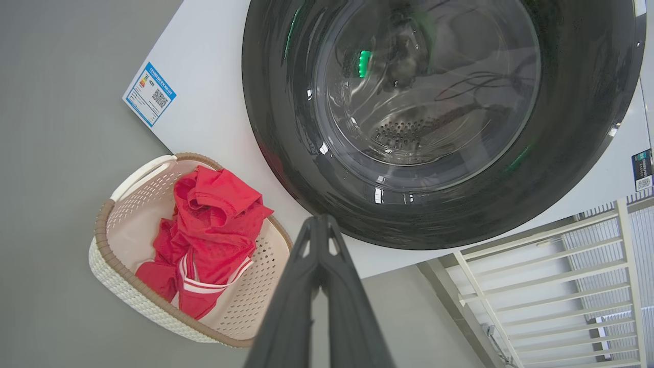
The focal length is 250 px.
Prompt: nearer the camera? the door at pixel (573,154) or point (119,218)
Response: door at pixel (573,154)

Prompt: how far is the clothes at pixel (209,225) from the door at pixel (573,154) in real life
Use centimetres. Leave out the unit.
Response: 46.6

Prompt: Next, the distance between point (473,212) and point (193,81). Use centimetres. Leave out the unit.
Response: 46.7

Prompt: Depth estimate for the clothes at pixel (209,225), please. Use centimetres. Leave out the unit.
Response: 33.8

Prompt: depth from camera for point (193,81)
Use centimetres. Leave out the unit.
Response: 38.3

